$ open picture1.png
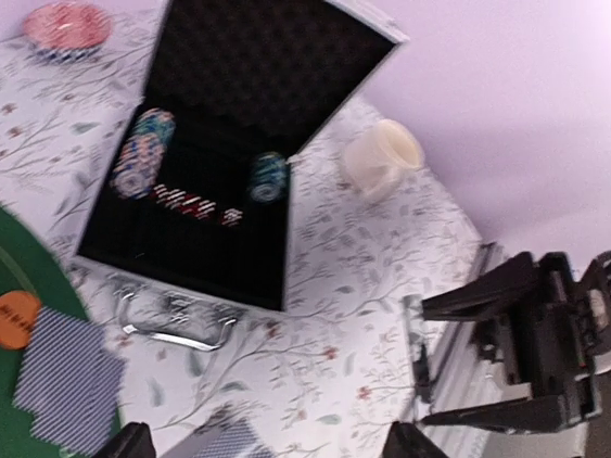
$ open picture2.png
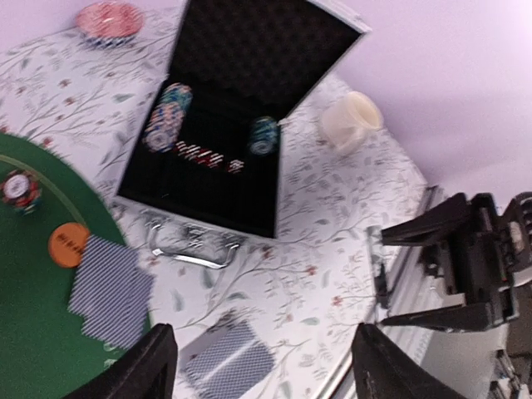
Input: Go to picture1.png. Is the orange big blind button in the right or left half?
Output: left
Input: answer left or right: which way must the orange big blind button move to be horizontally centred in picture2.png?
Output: right
